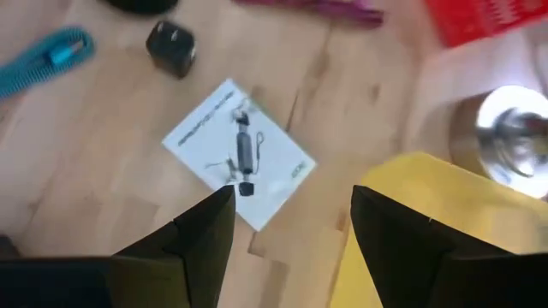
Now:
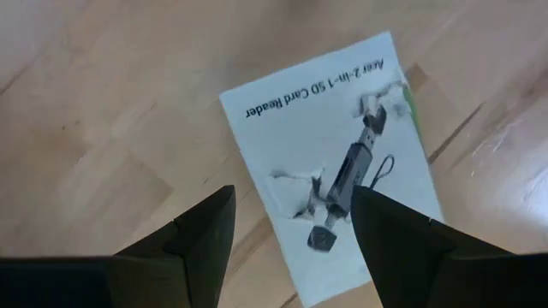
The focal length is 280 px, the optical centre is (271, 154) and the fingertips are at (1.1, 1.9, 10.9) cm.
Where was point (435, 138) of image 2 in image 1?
[283, 115]
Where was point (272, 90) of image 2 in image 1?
[186, 127]
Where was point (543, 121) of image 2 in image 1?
[333, 85]
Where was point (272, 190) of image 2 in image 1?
[209, 175]
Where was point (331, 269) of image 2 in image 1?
[259, 203]
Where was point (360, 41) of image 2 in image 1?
[217, 88]
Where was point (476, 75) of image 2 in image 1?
[287, 77]
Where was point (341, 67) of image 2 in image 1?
[213, 103]
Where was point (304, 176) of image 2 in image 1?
[221, 161]
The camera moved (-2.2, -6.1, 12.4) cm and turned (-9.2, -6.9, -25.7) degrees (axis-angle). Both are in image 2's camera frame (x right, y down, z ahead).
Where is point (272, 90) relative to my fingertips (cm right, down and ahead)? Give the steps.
In image 1: (186, 127)
Lens distortion: small
Corrected for the turn = (186, 127) rotated by (9.2, 6.9, 25.7) degrees = (248, 56)
Disparity in y = 56 − 90 = -34 px
Pixels from centre = 56 − 154 = -98 px
Depth = (focal length × move down − pixels from centre × move ahead) / disparity = (280 × (-6.1) − (-98) × 12.4) / (-34) = (-1708 − (-1215.2)) / (-34) = -492.8 / (-34) = 14.5 cm
Right of the camera = (x − centre x) × depth / focal length = (272 − 271) × 14.5 / 280 = 0.1 cm
Down from the camera = (y − centre y) × depth / focal length = (90 − 154) × 14.5 / 280 = -3.3 cm
Offset = (right, down, depth) − fingertips = (0.1, -3.3, 14.5) − (1.1, 1.9, 10.9) = (-1.0, -5.2, 3.6) cm
Is that point where the fingertips would close? no
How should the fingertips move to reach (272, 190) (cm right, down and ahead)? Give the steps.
In image 1: (209, 175)
Lens distortion: small
Corrected for the turn = (209, 175) rotated by (9.2, 6.9, 25.7) degrees = (249, 110)
Disparity in y = 110 − 190 = -80 px
Pixels from centre = 110 − 154 = -44 px
Depth = (focal length × move down − pixels from centre × move ahead) / disparity = (280 × (-6.1) − (-44) × 12.4) / (-80) = (-1708 − (-545.6)) / (-80) = -1162.4 / (-80) = 14.5 cm
Right of the camera = (x − centre x) × depth / focal length = (272 − 271) × 14.5 / 280 = 0.1 cm
Down from the camera = (y − centre y) × depth / focal length = (190 − 154) × 14.5 / 280 = 1.9 cm
Offset = (right, down, depth) − fingertips = (0.1, 1.9, 14.5) − (1.1, 1.9, 10.9) = (-1.0, 0.0, 3.6) cm
Is that point where the fingertips would close? no
